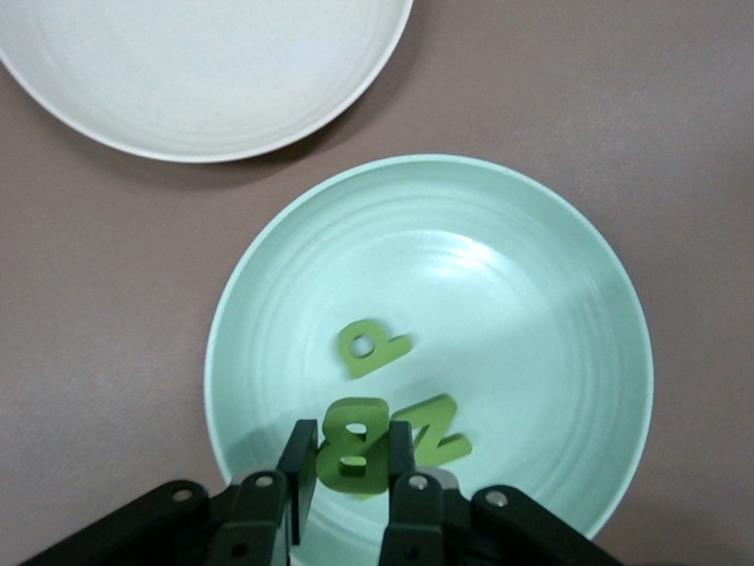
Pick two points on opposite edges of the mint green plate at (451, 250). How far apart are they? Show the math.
Real size ≈ 19.1 cm
Edges: (221, 297), (651, 366)
Apparent size = √((651 − 221)² + (366 − 297)²) = 436 px
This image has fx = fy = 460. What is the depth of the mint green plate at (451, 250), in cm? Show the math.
Distance = focal length × real size ÷ apparent size = 460 × 19.1 ÷ 436 = 20.2 cm
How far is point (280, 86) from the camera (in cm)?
22.4
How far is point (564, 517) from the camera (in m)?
0.209
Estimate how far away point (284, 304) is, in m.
0.214
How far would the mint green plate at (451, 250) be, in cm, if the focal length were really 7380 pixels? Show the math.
Distance = focal length × real size ÷ apparent size = 7380 × 19.1 ÷ 436 = 323.3 cm
